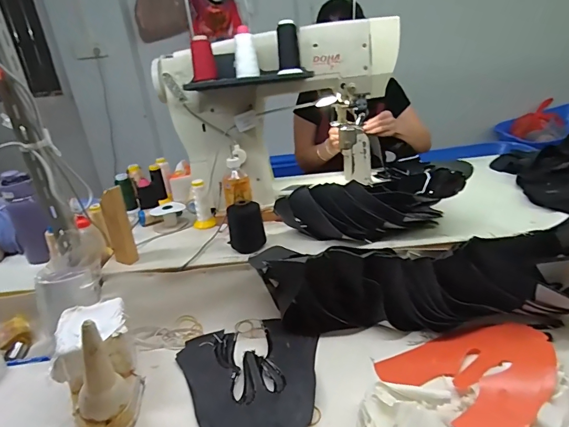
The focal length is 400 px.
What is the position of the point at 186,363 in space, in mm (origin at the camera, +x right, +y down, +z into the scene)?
(-179, 272, 734)

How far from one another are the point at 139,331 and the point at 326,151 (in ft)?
2.636

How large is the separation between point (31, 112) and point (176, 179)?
526 mm

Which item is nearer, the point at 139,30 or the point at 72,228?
the point at 72,228

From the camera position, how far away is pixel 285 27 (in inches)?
35.60

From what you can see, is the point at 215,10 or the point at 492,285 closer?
the point at 492,285

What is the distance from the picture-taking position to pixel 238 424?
0.600 m

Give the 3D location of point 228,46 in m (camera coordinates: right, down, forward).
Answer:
(-0.133, -0.392, 0.946)

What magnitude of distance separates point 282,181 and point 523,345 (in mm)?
765

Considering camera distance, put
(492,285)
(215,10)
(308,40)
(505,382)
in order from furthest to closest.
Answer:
(215,10) > (308,40) > (492,285) > (505,382)

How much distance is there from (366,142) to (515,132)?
1780 mm

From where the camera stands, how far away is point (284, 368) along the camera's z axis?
0.685 meters

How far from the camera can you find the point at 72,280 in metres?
0.740

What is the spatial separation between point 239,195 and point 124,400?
490 millimetres

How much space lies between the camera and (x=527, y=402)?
56.2cm

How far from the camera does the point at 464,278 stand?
73.2cm

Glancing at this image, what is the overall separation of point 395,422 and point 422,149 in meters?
1.039

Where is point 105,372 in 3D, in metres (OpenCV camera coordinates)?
(-0.260, 0.231, 0.584)

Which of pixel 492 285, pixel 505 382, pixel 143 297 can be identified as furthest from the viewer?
pixel 143 297

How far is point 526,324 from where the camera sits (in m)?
0.722

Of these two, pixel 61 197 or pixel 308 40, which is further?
pixel 308 40

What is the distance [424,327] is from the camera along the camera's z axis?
73.5cm

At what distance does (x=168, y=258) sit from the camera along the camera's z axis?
3.035 ft
